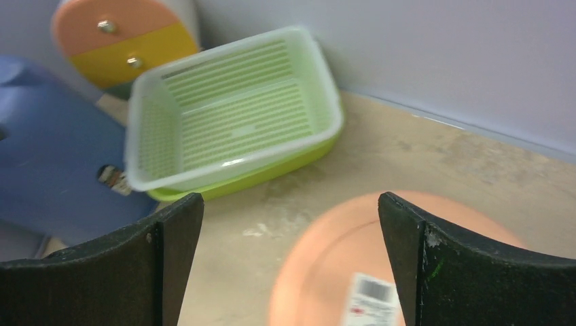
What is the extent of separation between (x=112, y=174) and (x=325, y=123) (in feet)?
1.143

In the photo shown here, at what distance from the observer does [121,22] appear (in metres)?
0.473

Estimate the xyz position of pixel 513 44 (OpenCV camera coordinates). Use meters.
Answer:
(0.286, -0.159, 0.376)

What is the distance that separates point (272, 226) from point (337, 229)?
0.933 feet

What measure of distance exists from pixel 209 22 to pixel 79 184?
436 mm

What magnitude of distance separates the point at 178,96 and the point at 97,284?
1.956ft

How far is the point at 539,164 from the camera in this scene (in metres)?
0.454

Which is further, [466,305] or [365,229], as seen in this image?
[365,229]

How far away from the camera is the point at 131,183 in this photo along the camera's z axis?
1.453ft

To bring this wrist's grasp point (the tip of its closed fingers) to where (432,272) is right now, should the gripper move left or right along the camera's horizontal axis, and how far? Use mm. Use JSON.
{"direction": "right", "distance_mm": 46}

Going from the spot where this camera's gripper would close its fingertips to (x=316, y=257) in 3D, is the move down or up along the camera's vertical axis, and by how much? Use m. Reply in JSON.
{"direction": "down", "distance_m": 0.049}

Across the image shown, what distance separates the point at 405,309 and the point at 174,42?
56.7cm

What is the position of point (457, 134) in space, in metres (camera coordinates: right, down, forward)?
(0.283, -0.055, 0.503)

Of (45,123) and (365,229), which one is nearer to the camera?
(365,229)

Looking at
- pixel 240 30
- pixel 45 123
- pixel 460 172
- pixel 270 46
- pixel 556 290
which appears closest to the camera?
pixel 556 290

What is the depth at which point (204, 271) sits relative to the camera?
1.552 ft

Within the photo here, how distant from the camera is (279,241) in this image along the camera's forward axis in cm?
47.3

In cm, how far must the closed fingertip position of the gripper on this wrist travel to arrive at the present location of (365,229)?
8.8

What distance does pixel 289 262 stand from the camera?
217 millimetres

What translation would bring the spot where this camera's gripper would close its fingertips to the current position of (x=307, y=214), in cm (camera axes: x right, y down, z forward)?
(2.4, 6.2, 33.6)

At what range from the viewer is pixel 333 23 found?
49.2cm

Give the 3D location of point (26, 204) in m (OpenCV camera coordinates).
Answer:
(-0.361, 0.051, 0.391)

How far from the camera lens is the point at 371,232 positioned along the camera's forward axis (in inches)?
8.32

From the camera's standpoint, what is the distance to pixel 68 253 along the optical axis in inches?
2.90

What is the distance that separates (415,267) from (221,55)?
55.1cm

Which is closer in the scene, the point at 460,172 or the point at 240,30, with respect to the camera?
the point at 460,172

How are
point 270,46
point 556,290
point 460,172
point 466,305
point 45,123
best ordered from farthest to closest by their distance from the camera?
1. point 270,46
2. point 460,172
3. point 45,123
4. point 466,305
5. point 556,290
